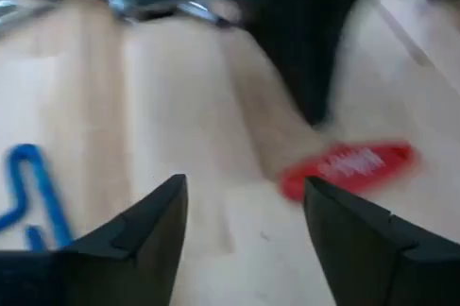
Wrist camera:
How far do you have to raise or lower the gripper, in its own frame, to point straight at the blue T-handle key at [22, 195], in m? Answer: 0.024 down
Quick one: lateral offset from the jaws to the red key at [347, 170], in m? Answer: 0.059 to the right
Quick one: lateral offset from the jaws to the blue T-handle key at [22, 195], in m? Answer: 0.107 to the left
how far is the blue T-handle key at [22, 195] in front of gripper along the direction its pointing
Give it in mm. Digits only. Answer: 35
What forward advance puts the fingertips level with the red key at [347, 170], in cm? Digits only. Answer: 5.3
